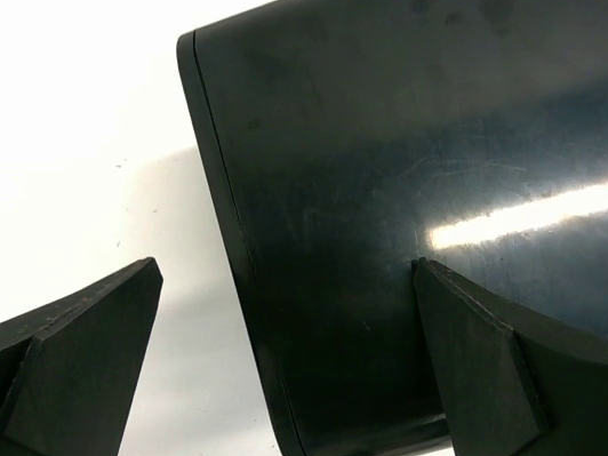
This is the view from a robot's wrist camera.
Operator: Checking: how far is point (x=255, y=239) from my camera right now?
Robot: roughly 16.6 cm
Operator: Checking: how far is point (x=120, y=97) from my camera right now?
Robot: roughly 37.9 cm
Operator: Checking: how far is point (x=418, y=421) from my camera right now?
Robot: roughly 15.6 cm
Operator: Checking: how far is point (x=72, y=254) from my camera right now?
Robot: roughly 37.2 cm
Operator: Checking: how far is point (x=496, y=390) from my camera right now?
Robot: roughly 9.0 cm
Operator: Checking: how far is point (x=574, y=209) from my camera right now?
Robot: roughly 15.1 cm
